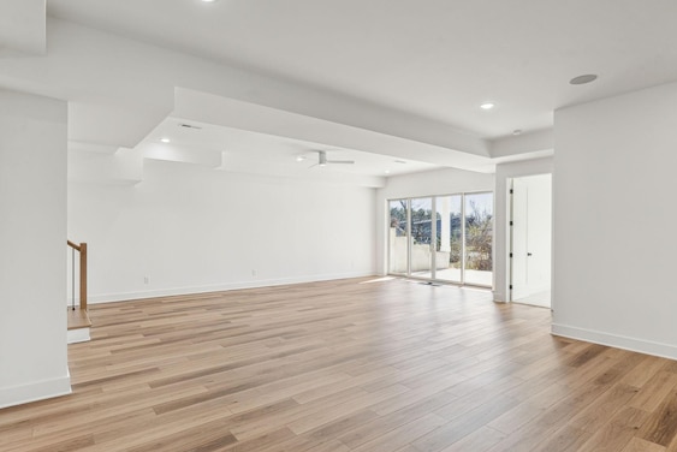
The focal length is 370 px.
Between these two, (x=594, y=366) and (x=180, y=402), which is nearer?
(x=180, y=402)

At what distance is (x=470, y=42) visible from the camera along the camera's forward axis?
3.02m

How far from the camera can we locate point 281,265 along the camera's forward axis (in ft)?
29.2

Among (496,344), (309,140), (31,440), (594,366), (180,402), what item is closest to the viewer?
(31,440)

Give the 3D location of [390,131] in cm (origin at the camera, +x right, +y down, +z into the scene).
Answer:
(65, -119, 471)

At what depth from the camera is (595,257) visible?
4256 mm

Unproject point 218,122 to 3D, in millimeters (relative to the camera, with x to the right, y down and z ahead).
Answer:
(-1333, -1146, 4103)

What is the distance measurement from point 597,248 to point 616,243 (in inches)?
7.5

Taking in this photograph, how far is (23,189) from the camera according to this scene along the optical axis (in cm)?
278

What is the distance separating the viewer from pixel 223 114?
3.88 metres

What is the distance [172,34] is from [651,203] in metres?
4.84

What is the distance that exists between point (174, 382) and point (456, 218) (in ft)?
24.1

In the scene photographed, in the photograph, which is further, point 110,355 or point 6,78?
point 110,355

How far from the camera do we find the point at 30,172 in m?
2.81

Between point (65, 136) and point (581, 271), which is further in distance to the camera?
point (581, 271)

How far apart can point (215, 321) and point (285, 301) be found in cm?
175

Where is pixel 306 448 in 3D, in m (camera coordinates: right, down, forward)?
(-0.19, 1.33, 2.14)

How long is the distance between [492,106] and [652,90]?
5.04 ft

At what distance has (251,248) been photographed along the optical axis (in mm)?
8423

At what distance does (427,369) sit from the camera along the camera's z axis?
3.38 metres

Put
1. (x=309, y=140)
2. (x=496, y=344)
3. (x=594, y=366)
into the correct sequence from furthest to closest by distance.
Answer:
(x=309, y=140) → (x=496, y=344) → (x=594, y=366)

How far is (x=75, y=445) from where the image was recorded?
7.13 ft

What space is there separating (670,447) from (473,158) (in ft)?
15.2
